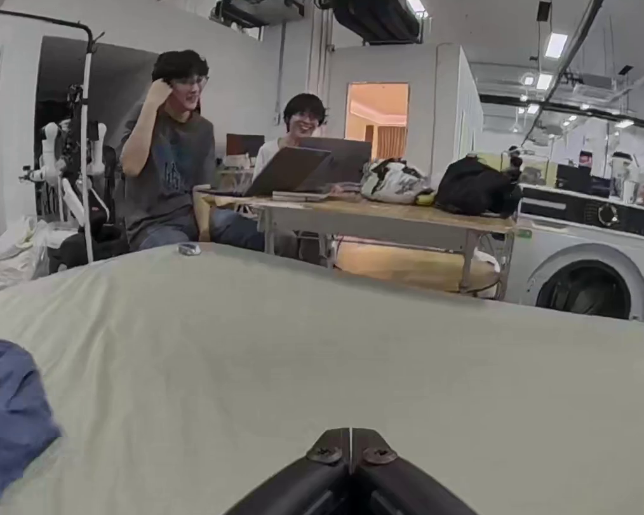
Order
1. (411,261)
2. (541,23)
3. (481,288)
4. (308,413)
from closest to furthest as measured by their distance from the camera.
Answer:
(308,413) → (481,288) → (411,261) → (541,23)

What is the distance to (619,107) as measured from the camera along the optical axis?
219.29 inches

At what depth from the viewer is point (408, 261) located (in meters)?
1.625

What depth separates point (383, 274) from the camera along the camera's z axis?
1.431 metres

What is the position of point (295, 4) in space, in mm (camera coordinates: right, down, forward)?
(-491, -4093, 4956)

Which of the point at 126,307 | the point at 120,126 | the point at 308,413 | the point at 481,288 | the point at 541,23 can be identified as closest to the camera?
the point at 308,413

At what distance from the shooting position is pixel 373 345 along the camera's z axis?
0.561 metres

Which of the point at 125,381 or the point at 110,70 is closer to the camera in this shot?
the point at 125,381

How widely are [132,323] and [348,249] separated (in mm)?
1377

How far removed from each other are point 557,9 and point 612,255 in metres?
7.385

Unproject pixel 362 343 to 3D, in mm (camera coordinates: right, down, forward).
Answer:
(64, 138, 569)

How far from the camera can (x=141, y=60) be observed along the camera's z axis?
406.0 centimetres

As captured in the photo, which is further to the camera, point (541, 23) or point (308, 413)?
point (541, 23)

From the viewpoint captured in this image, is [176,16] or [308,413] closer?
[308,413]

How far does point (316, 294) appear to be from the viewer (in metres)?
0.787

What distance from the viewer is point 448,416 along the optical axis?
1.250 feet

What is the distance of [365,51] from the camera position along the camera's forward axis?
565.9cm

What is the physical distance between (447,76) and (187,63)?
5.230 meters

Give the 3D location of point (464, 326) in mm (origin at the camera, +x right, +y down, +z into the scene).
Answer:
(274, 131, 651)

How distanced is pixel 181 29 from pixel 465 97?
4.823 m

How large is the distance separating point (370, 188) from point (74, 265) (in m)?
2.285

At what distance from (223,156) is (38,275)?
3.307 m

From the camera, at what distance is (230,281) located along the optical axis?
2.706 ft
